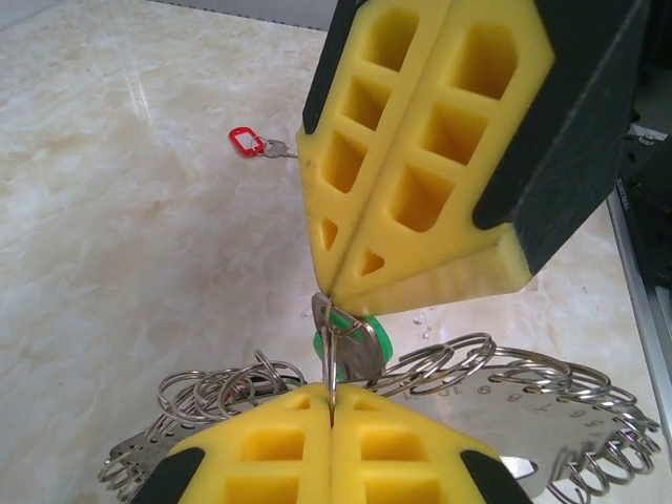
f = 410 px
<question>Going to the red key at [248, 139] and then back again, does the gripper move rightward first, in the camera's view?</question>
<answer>no</answer>
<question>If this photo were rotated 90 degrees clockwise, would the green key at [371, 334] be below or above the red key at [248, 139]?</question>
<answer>below</answer>
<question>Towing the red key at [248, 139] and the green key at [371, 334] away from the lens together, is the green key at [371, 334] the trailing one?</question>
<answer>yes</answer>
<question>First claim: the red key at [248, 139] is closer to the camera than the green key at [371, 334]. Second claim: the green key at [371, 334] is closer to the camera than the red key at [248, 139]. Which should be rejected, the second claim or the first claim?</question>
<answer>the first claim</answer>
